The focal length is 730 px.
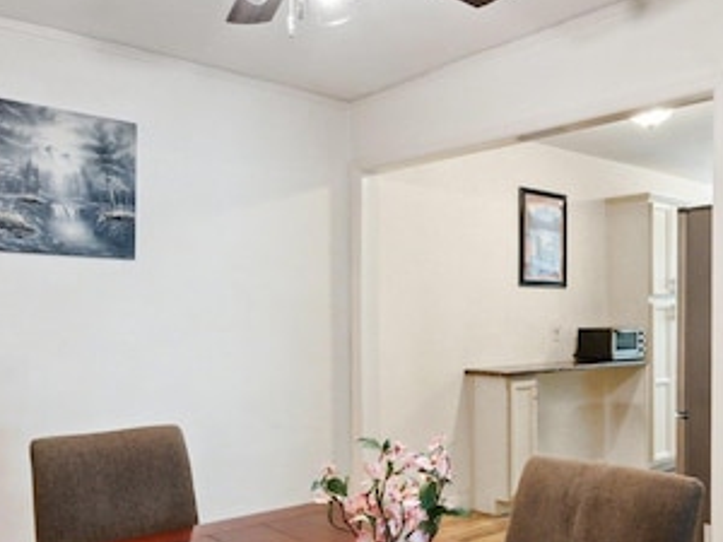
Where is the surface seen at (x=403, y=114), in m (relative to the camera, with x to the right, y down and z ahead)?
(0.23, -0.80, 3.81)

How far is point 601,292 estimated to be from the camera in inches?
221

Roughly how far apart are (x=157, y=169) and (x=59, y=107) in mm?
473

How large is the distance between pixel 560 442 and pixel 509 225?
1538mm

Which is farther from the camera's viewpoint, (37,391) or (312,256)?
(312,256)

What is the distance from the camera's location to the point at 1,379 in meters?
3.03

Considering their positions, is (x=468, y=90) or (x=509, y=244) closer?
(x=468, y=90)

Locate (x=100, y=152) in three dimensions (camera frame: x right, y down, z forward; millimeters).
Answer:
(-1115, -503, 3308)

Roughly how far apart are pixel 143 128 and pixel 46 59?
1.52 feet

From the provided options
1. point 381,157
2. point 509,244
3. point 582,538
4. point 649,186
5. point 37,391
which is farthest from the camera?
point 649,186

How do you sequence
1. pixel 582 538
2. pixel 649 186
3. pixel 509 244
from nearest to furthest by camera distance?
pixel 582 538 → pixel 509 244 → pixel 649 186

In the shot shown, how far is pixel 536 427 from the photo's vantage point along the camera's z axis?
4.54 meters

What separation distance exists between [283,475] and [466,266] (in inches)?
70.9

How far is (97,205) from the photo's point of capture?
3286 millimetres

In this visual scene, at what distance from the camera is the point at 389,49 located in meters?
3.33

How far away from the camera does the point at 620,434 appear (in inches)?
205

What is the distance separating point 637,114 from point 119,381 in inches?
96.2

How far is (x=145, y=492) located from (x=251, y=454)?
1.64 m

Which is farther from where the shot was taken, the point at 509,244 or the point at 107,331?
the point at 509,244

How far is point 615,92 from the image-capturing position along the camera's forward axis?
277 centimetres

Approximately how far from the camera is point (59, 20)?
312cm

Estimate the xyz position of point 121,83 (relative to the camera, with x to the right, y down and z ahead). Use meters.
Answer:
(-1.05, -0.83, 3.40)

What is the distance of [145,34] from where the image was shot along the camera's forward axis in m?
3.26
